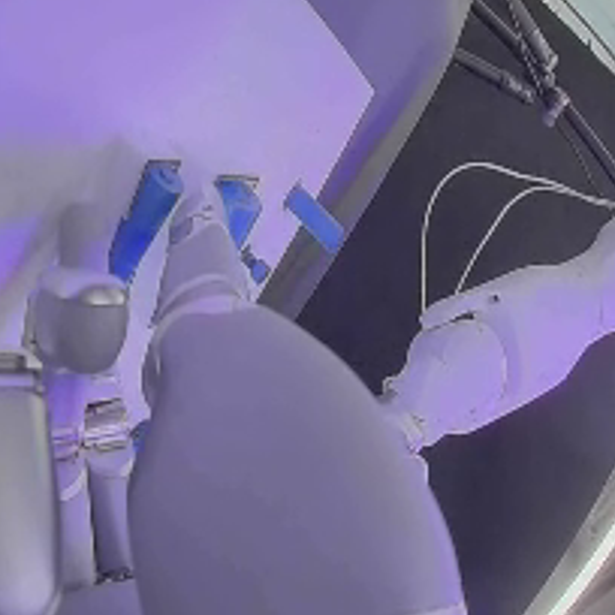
Determine whether point <97, 116> is positioned farther from the camera than point <441, 474>.
no
Depth reading at point <4, 263>? Use a full sentence.
The estimated depth of point <4, 263> from the camera is 3.8in.
Which lies at the greater depth: point <31, 28> or point <185, 119>? Use a full sentence.
Between point <31, 28> and point <185, 119>, the greater distance from the camera belongs to point <185, 119>.
I'd like the distance from the camera to point <429, 107>. Use a full sentence.
Seen from the camera, point <429, 107> lies at a depth of 29.3in.
How far does point <116, 185> lie from the point of view of this shot? Use a full sentence.
Point <116, 185> sits 5.0in from the camera.
Not the pixel distance, the real one: how far is point <31, 28> from point <185, 119>? Use a full sentence.
Point <185, 119> lies at a distance from point <31, 28> of about 2.9in.
Can you measure point <429, 107> to point <116, 185>? Use a full sentence.
Point <429, 107> and point <116, 185> are 29.0in apart.
